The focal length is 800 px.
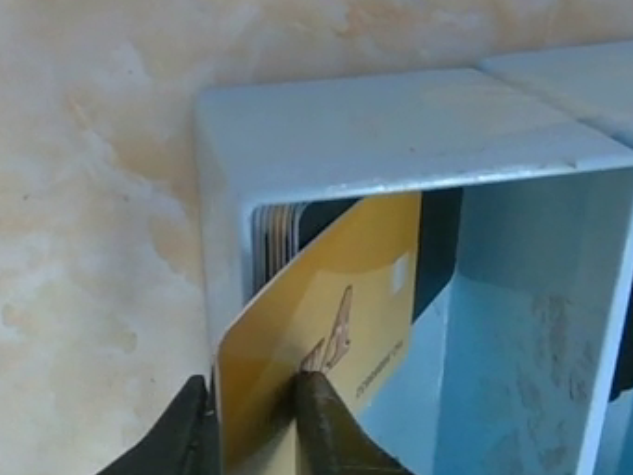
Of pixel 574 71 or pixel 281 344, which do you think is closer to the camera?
pixel 281 344

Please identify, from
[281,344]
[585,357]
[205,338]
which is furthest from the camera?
[205,338]

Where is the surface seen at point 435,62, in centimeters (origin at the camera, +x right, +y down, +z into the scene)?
(2.9, -4.4, 20.7)

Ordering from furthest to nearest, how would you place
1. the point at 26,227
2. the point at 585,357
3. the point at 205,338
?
the point at 205,338
the point at 26,227
the point at 585,357

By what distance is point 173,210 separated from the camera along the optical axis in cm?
20.1

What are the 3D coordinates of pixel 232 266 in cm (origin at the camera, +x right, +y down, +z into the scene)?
(-1.5, 0.5, 14.0)

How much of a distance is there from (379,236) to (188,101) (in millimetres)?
63

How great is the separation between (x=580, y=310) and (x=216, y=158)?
0.082 metres

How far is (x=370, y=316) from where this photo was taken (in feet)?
0.541

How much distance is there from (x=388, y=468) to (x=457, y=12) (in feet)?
0.453

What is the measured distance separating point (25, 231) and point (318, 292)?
0.088 metres

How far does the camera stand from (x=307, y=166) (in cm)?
14.1

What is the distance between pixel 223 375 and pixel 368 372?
0.059 meters

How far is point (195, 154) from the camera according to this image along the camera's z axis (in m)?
0.197

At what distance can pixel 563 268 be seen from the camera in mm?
175

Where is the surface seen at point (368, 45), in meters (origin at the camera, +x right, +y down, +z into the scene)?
(0.012, -0.046, 0.200)

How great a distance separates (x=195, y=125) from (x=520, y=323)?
3.58 inches

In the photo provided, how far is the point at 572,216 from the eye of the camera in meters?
0.168

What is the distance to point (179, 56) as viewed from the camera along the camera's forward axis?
0.186 meters

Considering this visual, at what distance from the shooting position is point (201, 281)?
212mm

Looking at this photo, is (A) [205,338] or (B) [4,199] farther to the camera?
(A) [205,338]

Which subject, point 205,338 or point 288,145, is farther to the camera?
point 205,338

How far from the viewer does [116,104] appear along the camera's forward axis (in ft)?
0.611
